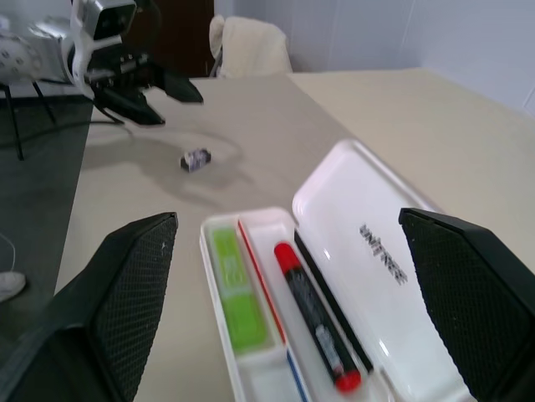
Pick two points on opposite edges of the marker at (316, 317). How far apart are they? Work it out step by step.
Physical size ≈ 1.8 cm
Edge pixels: (305, 323), (327, 312)
Size in the image = sqrt((327 - 305)^2 + (323 - 312)^2) = 25 px
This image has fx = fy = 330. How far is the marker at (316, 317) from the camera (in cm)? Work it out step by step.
Distance from the camera = focal length * physical size / size in the image = 330 * 1.8 / 25 = 23.8 cm
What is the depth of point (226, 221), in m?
0.32
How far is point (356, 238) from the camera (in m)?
0.25
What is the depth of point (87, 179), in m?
0.38
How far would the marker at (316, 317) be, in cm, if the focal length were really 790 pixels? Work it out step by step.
Distance from the camera = focal length * physical size / size in the image = 790 * 1.8 / 25 = 56.9 cm
